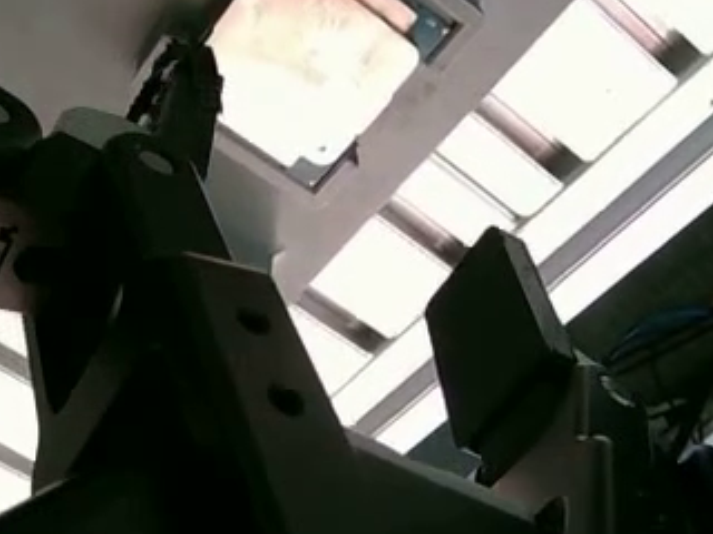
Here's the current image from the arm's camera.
[request] Of the spot at (359, 156) and the spot at (462, 310), which is a longer way from the camera?
(1) the spot at (462, 310)
(2) the spot at (359, 156)
[reply] (2)
[request] Of the spot at (290, 70) and the spot at (462, 303), which is a longer way from the camera?
(1) the spot at (290, 70)
(2) the spot at (462, 303)
[reply] (1)
[request] Can you measure the spot at (96, 119) to the spot at (359, 156)?
(1) 11.5 cm
(2) 6.8 cm
[reply] (1)
[request] In this picture, how far from the camera is the spot at (631, 437)?
(1) 18.1 cm
(2) 11.3 cm
(3) 4.4 cm
(4) 7.0 cm
[reply] (2)
[request] Camera distance of the spot at (96, 119)?
(1) 12.4 cm
(2) 7.9 cm
[reply] (1)
[request] Camera distance of the spot at (21, 285)?
(1) 10.6 cm
(2) 17.6 cm
(3) 6.4 cm
(4) 3.8 cm
[reply] (1)
[request] Report the point-to-point distance between the spot at (462, 310) and the spot at (21, 285).
(1) 11.7 cm
(2) 7.4 cm
[reply] (2)
[request] Next, the distance between the spot at (462, 303) and the spot at (631, 437).
(1) 2.7 cm
(2) 1.6 cm
(3) 4.5 cm
[reply] (3)
